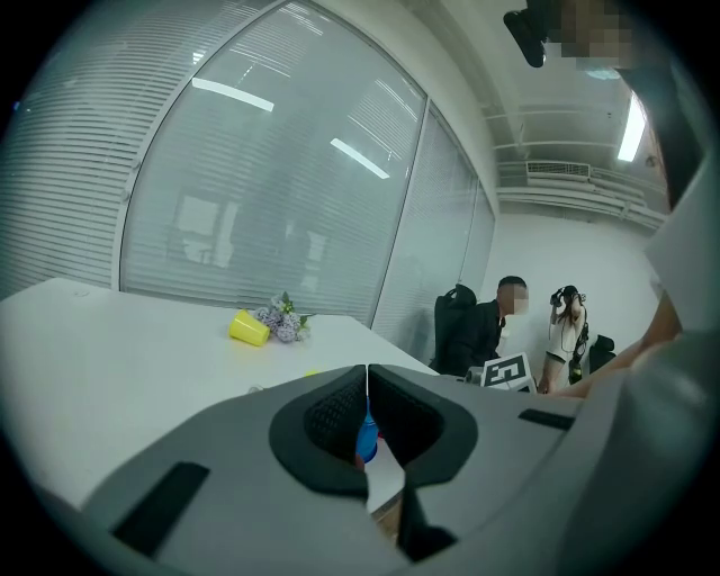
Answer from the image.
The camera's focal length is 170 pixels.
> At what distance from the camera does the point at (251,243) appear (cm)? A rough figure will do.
It's about 50 cm away.
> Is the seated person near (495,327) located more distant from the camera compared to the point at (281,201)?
yep
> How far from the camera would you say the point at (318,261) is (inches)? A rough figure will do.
It's about 26 in away.
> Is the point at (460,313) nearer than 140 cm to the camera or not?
yep
